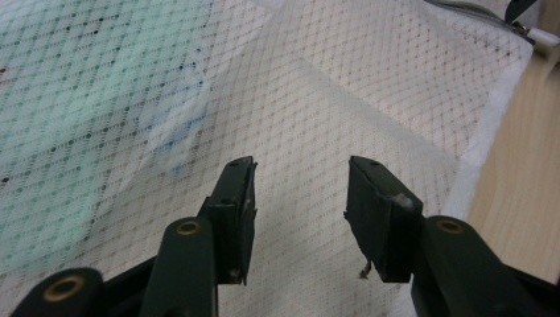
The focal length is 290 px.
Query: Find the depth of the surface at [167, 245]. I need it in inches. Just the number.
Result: 2.4
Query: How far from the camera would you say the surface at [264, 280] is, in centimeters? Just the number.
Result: 12.8
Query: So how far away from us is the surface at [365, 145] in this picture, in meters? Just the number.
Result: 0.158
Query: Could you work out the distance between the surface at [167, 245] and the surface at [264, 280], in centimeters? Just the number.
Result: 7.7
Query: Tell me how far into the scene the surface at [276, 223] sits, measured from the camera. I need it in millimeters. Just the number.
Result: 138
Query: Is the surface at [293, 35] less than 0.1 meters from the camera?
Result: Nope.
